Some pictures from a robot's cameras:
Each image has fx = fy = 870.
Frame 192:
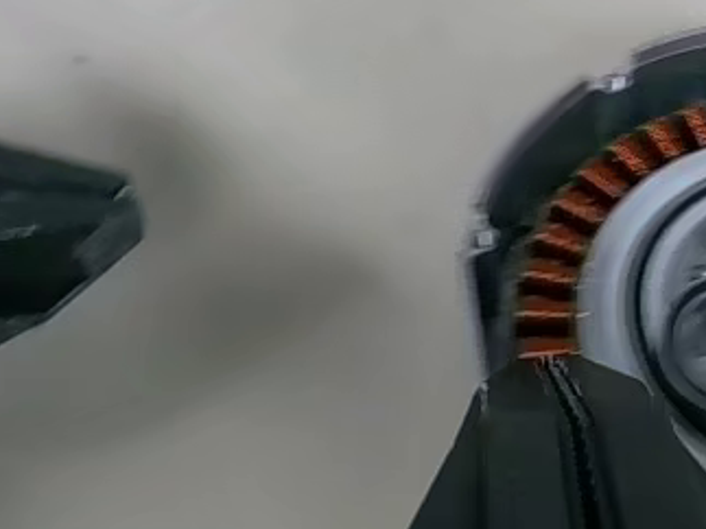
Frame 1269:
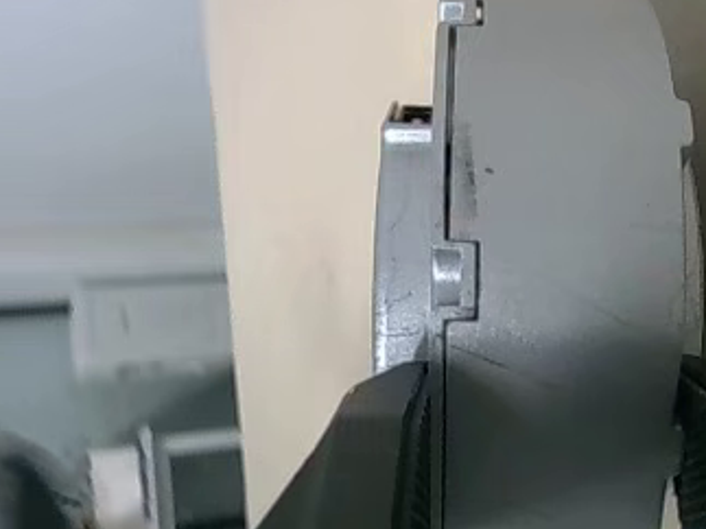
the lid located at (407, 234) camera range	9.9 centimetres
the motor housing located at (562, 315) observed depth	8.5 centimetres
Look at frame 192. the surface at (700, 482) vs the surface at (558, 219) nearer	the surface at (700, 482)
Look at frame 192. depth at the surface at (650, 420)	7.4 centimetres
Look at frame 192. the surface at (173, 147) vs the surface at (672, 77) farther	the surface at (173, 147)
